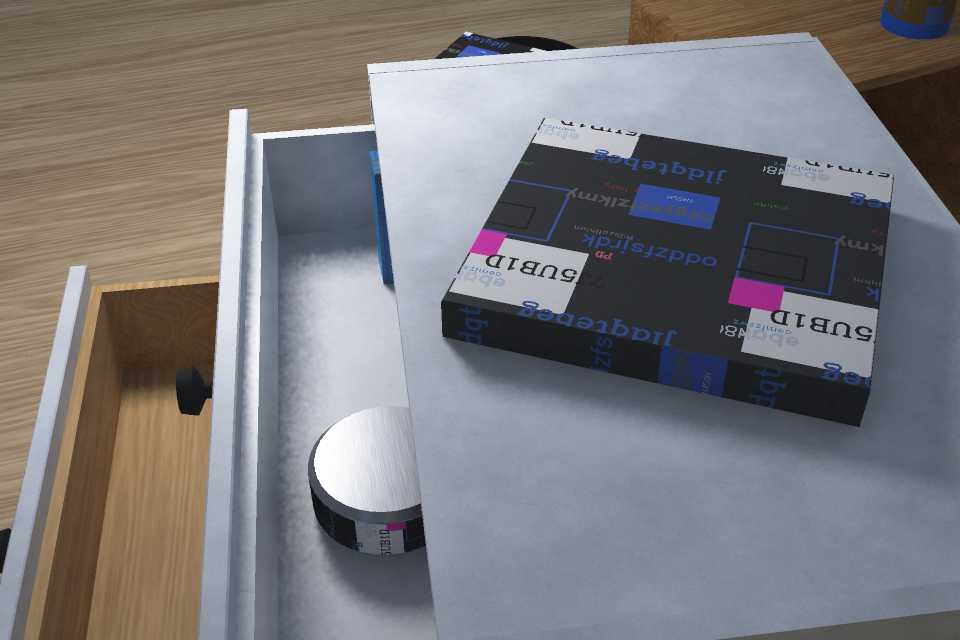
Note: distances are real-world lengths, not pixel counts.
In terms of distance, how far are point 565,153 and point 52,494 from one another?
371 mm

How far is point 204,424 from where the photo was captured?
2.807 feet

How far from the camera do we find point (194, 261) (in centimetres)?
122.6

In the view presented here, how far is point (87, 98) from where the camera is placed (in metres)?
1.49

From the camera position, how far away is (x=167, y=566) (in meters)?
0.76

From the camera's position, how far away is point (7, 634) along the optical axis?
602mm

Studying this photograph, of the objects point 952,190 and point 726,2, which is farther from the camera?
point 952,190

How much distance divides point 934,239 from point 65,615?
0.54 m

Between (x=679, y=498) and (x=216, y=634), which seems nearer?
(x=216, y=634)

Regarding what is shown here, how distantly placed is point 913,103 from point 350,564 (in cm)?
96.9

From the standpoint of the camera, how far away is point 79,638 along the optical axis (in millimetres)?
701

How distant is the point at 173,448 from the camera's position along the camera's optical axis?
0.84 metres

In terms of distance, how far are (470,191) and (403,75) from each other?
14.6 cm

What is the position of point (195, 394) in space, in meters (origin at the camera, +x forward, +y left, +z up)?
(0.630, 0.156, -0.041)

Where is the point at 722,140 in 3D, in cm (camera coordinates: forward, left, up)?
(71.0, -15.0, 11.1)

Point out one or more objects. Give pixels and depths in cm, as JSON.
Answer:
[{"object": "can", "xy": [368, 483], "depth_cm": 60.8}]

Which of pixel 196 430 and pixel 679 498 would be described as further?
pixel 196 430

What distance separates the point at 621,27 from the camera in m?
1.62
